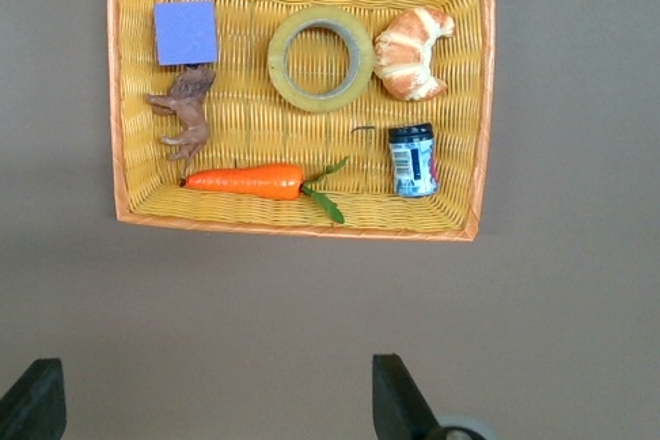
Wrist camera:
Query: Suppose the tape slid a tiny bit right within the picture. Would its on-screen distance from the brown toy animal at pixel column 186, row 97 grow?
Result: Yes.
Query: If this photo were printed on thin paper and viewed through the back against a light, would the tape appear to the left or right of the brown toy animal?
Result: Left.
